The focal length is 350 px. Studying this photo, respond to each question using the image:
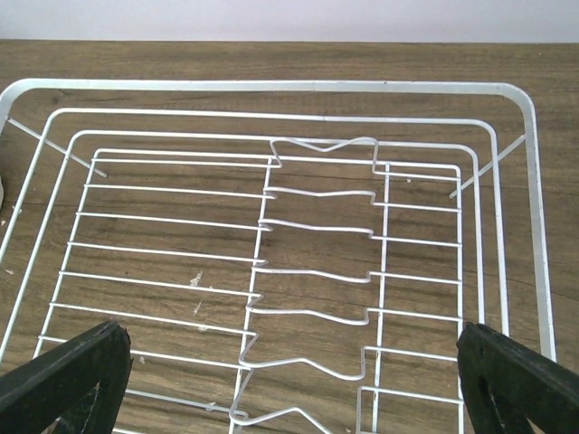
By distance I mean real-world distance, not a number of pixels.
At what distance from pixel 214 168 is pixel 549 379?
0.344 m

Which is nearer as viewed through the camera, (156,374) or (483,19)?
(156,374)

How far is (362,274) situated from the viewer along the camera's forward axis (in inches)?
12.63

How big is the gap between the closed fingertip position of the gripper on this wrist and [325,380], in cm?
23.0

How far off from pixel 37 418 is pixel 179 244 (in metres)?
0.298

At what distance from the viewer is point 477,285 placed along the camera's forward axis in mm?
304

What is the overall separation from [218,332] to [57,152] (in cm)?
28.9

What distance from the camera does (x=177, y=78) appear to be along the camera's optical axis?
419mm

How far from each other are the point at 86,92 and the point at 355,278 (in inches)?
15.33

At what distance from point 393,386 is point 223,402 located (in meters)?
0.146

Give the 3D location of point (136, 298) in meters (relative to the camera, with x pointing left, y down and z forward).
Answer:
(0.148, 0.080, 0.343)

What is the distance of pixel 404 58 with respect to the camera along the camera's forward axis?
38.4cm

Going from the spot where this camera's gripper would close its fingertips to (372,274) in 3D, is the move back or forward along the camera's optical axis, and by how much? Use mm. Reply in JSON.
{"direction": "forward", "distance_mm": 204}

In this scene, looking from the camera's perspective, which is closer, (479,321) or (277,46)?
(479,321)

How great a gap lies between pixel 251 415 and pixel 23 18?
1.758ft

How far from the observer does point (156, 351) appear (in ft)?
1.066

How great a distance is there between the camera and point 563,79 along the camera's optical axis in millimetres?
350

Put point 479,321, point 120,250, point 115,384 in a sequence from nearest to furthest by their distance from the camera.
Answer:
point 115,384 < point 479,321 < point 120,250

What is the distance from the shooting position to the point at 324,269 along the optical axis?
32.6 cm

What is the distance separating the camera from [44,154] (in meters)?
0.412

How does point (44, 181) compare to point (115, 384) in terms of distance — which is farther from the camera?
point (44, 181)

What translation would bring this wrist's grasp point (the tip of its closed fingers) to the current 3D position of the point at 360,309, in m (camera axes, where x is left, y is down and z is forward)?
(-0.063, 0.048, 0.216)

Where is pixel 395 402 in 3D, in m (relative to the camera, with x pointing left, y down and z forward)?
(-0.088, 0.152, 0.286)

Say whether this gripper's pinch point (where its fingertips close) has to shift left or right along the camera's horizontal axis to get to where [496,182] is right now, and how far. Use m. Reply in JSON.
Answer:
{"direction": "right", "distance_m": 0.144}

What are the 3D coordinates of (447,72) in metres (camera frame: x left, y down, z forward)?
(-0.169, -0.153, 0.371)

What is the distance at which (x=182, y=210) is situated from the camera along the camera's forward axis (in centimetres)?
36.5

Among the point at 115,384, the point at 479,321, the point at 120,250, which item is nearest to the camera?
the point at 115,384
